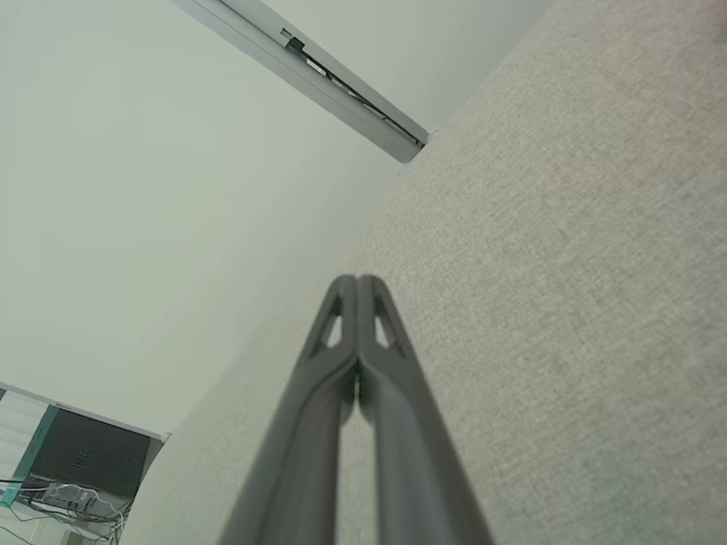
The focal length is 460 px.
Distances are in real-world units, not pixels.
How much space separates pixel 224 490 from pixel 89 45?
60.5cm

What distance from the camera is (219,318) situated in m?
0.927

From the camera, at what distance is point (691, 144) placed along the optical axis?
6.93 inches

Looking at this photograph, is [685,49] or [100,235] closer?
[685,49]

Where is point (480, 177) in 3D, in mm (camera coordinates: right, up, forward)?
(75, 61, 288)

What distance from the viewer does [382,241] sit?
36.4cm

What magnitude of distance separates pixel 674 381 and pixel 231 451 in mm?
366

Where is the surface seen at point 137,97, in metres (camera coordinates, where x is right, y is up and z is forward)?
(-0.333, 0.258, 0.651)

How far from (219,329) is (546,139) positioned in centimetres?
82.9

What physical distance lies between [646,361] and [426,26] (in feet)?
1.878

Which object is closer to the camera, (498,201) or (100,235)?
(498,201)

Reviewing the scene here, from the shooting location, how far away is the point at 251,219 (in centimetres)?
78.3

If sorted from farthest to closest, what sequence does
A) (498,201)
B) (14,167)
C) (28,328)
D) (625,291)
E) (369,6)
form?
(28,328)
(14,167)
(369,6)
(498,201)
(625,291)

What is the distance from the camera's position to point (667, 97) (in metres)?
0.197

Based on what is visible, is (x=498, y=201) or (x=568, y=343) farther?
(x=498, y=201)

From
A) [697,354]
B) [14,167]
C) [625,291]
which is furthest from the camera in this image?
[14,167]

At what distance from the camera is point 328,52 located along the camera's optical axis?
61.5 cm

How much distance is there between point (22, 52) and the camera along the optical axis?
60.7cm

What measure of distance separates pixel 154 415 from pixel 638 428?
1205mm

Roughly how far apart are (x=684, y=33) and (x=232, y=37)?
55.5 cm

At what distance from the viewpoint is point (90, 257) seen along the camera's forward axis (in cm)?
82.8

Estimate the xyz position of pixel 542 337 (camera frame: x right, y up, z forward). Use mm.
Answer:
(75, -27, 190)

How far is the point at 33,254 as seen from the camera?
2.685 feet
